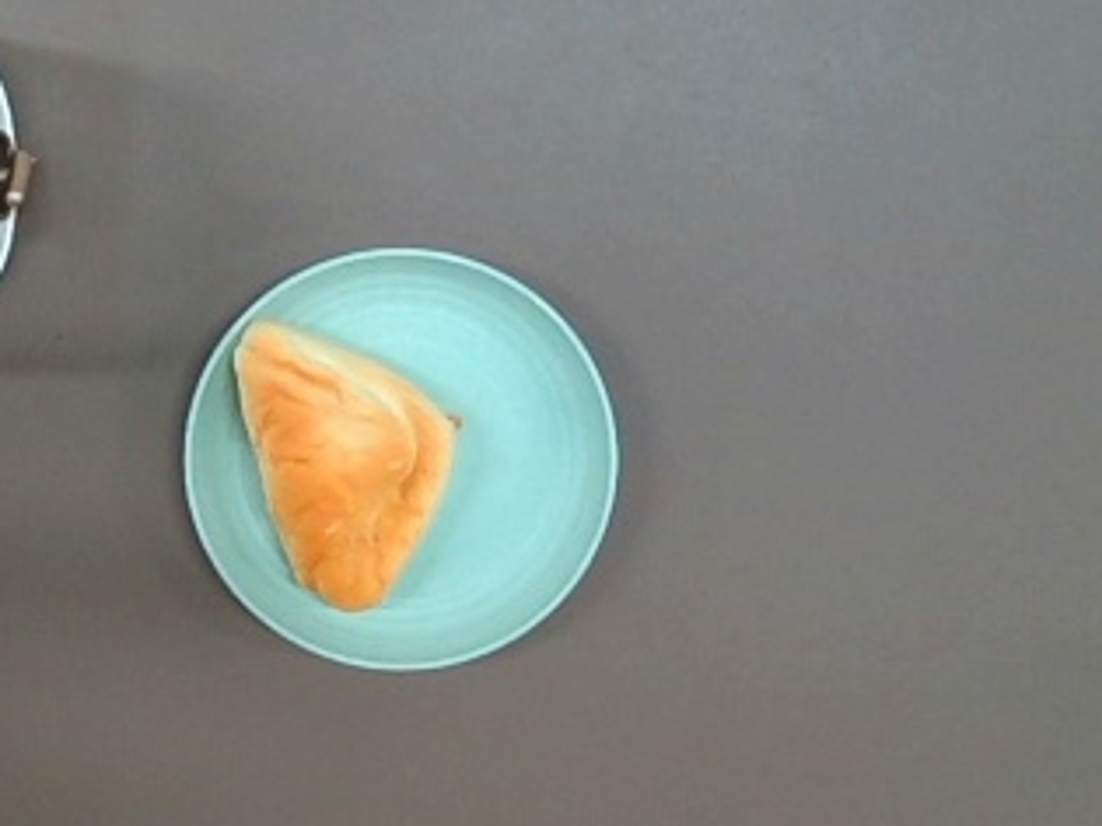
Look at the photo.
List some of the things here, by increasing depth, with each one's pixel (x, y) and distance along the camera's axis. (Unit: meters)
- bread slice: [355, 460], 0.593 m
- light green plate: [533, 495], 0.634 m

